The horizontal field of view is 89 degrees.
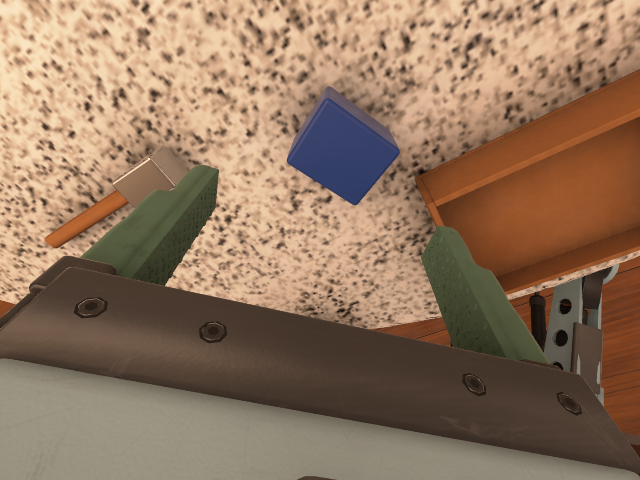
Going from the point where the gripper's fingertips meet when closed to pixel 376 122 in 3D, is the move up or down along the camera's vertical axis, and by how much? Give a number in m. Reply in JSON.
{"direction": "up", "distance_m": 0.075}

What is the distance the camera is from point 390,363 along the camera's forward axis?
0.063 metres

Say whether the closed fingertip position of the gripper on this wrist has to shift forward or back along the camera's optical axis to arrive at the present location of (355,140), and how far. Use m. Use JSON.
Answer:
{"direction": "forward", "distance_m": 0.058}

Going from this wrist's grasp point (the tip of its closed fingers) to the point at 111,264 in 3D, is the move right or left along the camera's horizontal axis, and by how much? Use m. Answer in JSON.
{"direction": "left", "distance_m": 0.055}

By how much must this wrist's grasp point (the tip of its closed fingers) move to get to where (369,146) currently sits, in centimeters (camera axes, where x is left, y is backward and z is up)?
(-2.9, -5.9, 4.9)

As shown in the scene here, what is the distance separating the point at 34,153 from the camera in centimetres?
27.6

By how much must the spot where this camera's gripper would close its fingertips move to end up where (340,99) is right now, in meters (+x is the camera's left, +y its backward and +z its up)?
(-0.010, -0.067, 0.083)

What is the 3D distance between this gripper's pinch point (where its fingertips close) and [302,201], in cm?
14.2

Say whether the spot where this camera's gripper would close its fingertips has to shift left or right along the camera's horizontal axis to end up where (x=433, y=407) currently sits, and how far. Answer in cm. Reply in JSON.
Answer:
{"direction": "right", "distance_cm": 1.6}

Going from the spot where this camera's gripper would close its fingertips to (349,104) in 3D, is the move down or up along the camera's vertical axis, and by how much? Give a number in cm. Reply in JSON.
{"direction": "up", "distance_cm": 8.2}

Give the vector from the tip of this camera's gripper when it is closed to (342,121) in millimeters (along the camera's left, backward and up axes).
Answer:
(-11, -51, 62)

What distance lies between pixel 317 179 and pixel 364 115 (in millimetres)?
57

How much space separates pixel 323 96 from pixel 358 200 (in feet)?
0.239

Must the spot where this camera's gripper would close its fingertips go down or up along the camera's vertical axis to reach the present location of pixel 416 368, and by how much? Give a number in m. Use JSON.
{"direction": "down", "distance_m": 0.036}

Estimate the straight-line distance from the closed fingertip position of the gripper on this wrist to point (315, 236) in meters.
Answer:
0.159

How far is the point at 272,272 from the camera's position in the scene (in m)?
0.338

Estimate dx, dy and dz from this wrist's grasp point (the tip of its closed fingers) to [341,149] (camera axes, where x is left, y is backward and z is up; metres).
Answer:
(-0.011, -0.061, 0.048)

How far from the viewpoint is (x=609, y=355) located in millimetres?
1530

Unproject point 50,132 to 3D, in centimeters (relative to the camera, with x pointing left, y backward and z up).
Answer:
(21.8, -26.6, 8.7)

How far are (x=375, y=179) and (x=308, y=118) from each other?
64 millimetres
